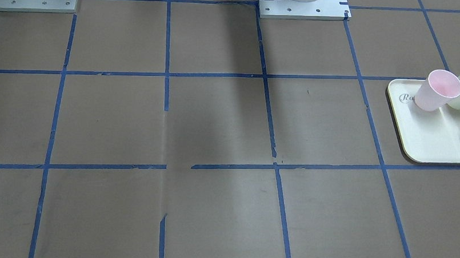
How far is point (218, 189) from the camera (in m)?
0.831
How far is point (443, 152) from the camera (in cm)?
89.9
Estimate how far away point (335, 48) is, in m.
1.037
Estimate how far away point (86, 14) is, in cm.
104.5
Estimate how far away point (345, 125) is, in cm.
92.4
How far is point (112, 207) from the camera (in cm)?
80.2
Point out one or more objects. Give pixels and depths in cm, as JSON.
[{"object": "cream plastic tray", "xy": [438, 136], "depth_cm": 91.4}, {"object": "pink plastic cup", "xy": [440, 85], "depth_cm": 93.6}]
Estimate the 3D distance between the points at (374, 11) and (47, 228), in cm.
98.8
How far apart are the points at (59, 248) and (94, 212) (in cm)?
9.1
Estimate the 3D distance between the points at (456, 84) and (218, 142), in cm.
55.7
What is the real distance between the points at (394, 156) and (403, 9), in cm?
46.3
